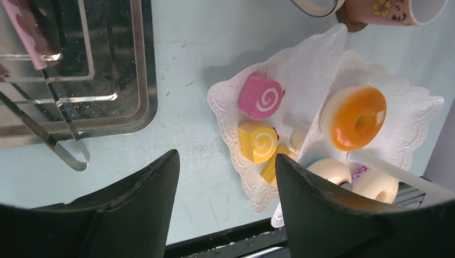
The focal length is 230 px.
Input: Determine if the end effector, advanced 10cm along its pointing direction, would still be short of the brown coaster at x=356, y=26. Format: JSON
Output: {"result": true}
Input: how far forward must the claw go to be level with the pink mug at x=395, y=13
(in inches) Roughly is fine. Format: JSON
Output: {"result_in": 8}
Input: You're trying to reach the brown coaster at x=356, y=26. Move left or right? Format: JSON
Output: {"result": "right"}
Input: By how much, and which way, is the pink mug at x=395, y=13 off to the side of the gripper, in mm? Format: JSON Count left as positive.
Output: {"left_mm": -213}
